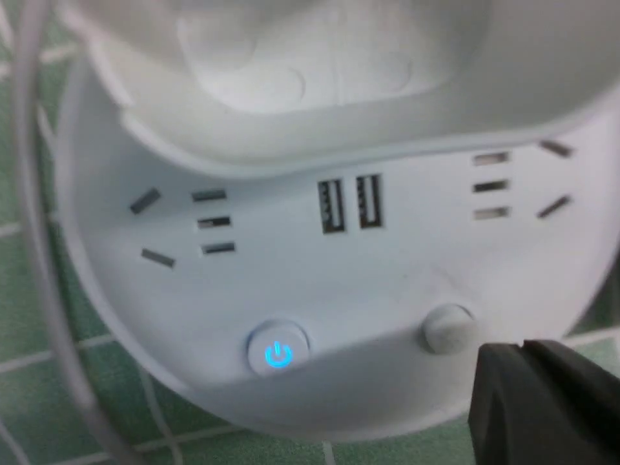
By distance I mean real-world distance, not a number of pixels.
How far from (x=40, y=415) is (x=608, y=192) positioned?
0.17m

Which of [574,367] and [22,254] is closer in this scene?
[574,367]

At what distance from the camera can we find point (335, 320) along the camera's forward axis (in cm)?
14.2

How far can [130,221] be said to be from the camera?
0.432ft

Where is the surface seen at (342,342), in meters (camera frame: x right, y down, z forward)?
(0.008, 0.027, 0.144)

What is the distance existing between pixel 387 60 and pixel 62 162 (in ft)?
0.24

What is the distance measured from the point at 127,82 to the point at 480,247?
3.68 inches

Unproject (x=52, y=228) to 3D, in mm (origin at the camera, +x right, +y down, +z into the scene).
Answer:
(-71, -1, 160)

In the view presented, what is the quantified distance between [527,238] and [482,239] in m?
0.01

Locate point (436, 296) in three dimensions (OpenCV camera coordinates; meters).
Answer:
(0.031, 0.015, 0.142)

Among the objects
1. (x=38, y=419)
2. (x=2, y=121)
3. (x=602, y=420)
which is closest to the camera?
(x=602, y=420)

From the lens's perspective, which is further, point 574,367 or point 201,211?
point 201,211

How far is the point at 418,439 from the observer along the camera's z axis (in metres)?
0.19

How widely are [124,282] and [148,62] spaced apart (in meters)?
0.06

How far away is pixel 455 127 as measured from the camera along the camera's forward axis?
84 millimetres

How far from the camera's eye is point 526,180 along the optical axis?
0.14m

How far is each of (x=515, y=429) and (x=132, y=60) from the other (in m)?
0.08

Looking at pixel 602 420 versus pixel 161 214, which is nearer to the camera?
pixel 602 420

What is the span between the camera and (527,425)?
9.0 cm

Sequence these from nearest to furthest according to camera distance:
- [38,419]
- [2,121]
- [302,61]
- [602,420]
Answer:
[602,420] → [302,61] → [2,121] → [38,419]

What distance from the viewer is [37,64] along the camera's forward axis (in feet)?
0.48

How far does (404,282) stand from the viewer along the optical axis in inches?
5.52

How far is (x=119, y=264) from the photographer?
0.445ft
